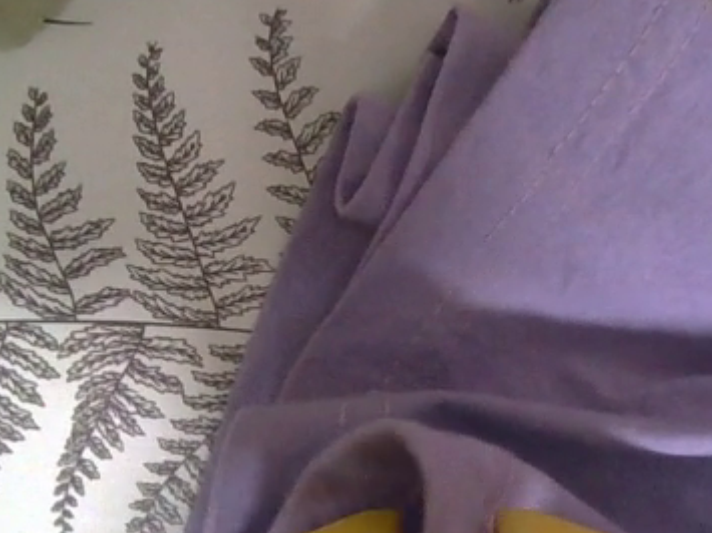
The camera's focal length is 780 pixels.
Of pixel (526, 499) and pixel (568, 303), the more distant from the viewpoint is pixel (568, 303).
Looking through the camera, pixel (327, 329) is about 123 mm away.
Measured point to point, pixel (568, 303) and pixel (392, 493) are 50 mm apart.
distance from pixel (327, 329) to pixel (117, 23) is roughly 56 mm
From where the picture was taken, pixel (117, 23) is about 121 mm away.
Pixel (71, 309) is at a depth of 125 mm.
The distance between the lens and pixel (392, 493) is 93 mm.
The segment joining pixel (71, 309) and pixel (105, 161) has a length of 23 mm.
